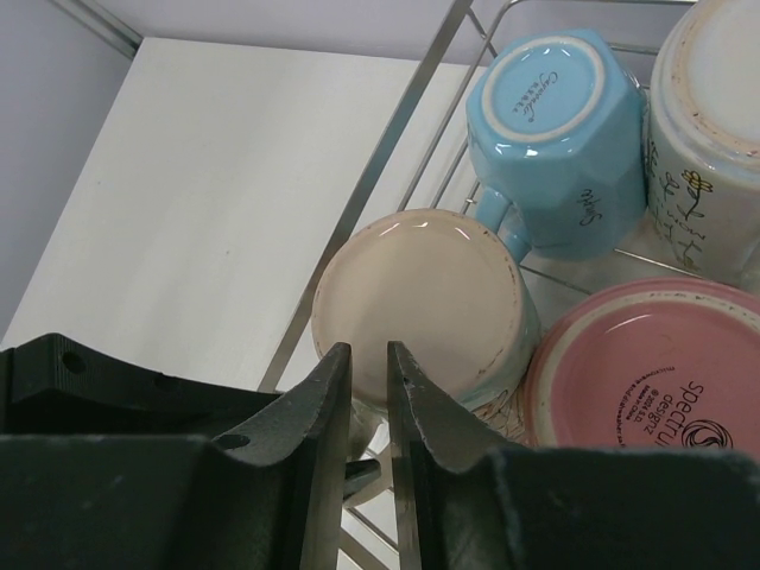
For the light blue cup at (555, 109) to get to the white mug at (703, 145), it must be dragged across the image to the right.
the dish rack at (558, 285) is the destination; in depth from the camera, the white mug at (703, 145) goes farther
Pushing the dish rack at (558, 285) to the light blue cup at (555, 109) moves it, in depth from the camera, closer
